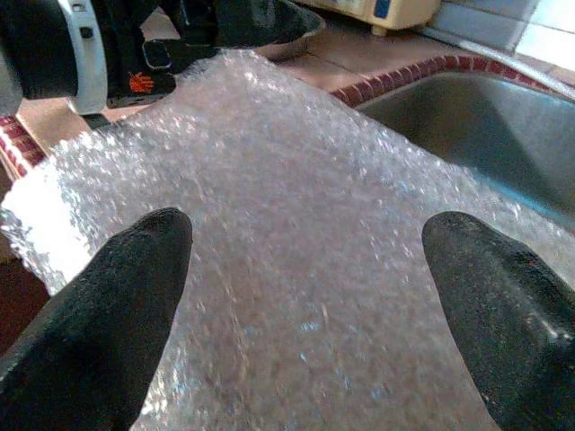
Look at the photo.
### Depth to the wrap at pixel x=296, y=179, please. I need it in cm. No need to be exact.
roughly 17 cm

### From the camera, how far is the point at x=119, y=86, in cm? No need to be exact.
roughly 18 cm

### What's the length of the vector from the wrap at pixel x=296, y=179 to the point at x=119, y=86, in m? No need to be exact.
roughly 0.10 m

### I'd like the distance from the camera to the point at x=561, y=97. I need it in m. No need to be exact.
roughly 0.39 m

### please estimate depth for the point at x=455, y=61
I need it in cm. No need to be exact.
roughly 43 cm

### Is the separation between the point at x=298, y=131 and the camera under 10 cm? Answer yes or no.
no

